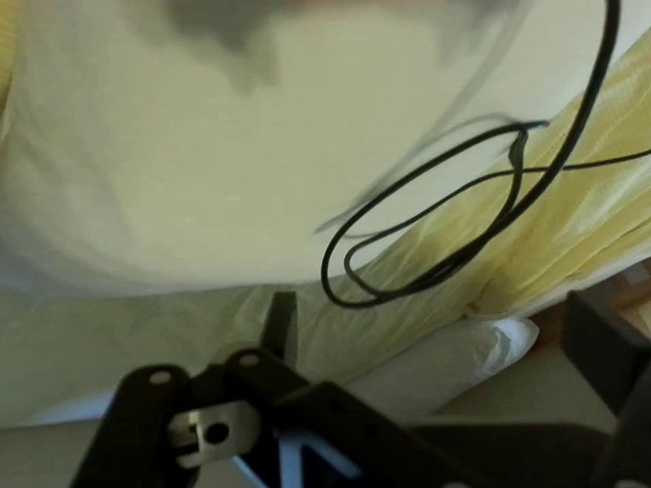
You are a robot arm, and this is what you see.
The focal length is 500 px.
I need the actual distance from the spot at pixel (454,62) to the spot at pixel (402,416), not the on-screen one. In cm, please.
Somewhere around 147.5 cm.

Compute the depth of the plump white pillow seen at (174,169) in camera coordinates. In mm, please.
279 mm.

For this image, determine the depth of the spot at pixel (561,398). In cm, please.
The spot at pixel (561,398) sits about 150.4 cm away.

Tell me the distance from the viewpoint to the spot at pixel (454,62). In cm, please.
25.9 cm or so.

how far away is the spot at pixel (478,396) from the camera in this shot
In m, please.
Looks like 1.646 m.

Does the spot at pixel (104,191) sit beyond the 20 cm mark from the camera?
yep

